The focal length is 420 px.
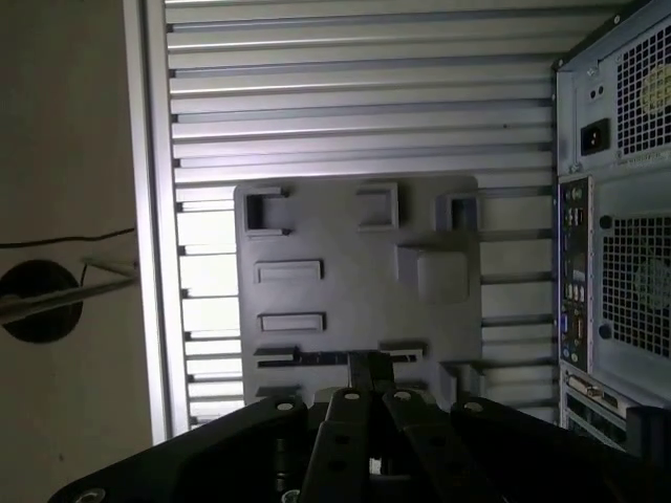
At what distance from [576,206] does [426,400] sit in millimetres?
291

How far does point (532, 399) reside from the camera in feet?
1.256

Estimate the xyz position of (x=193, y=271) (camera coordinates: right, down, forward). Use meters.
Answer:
(-0.130, 0.014, 0.377)

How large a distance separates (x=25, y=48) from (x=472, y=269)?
1.404m

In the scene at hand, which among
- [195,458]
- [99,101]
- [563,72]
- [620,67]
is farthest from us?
[99,101]

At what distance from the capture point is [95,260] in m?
1.186

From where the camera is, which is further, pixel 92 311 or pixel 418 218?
pixel 92 311

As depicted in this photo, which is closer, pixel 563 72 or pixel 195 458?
pixel 195 458

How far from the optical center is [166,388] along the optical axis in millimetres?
383

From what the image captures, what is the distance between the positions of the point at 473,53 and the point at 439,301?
0.829 ft

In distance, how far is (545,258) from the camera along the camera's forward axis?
37.7 cm

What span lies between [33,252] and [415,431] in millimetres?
1415

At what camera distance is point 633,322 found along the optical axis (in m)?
0.277

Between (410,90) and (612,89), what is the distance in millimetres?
156

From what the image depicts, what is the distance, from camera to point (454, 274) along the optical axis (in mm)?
232

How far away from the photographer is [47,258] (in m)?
1.188

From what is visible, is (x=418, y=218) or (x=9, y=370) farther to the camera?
(x=9, y=370)

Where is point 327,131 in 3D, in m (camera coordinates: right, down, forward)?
(-0.008, -0.112, 0.372)

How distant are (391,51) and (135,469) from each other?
37.4cm

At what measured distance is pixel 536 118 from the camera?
1.212 ft

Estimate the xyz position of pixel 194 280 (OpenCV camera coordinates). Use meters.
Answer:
(-0.129, 0.022, 0.377)

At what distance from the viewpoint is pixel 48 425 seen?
1.199 metres

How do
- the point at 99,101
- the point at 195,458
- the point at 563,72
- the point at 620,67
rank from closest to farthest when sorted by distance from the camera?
the point at 195,458, the point at 620,67, the point at 563,72, the point at 99,101
